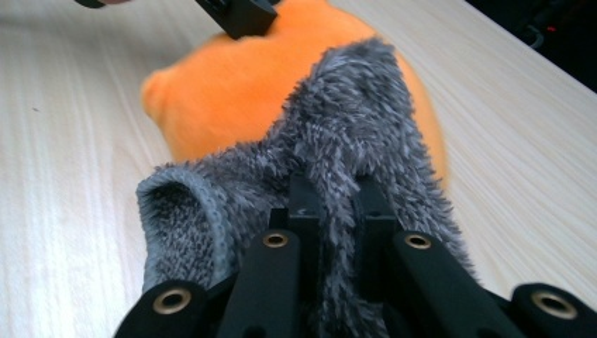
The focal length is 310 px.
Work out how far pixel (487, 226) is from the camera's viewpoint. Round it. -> Roughly 22 cm.
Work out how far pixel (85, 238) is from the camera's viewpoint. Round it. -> Roughly 15 cm.
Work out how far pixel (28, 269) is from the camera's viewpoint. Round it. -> Roughly 14 cm.
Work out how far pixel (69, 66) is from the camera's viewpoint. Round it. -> Roughly 22 cm.
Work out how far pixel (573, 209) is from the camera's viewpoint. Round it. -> Roughly 25 cm.
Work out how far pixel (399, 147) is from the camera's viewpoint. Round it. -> Roughly 9 cm.
